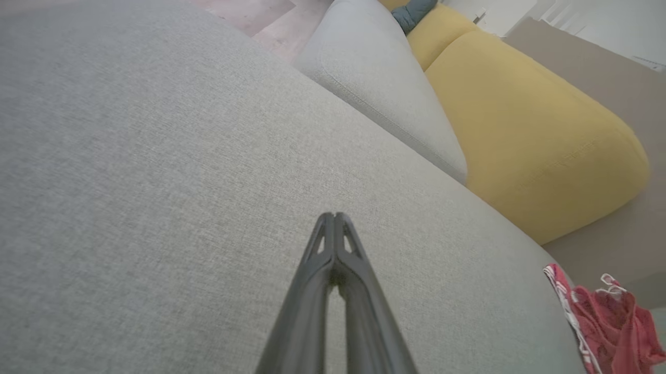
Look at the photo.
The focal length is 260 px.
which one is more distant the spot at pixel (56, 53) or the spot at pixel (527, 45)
the spot at pixel (527, 45)
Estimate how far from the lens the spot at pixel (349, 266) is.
~7.6 cm
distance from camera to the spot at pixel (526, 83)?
~79.1 cm
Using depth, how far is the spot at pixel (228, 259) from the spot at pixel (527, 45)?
~181.8 cm
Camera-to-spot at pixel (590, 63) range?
~95.8 cm
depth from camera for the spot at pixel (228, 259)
~15.9 cm
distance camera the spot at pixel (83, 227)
~12.8 cm
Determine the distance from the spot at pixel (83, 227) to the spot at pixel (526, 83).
~107.2 cm
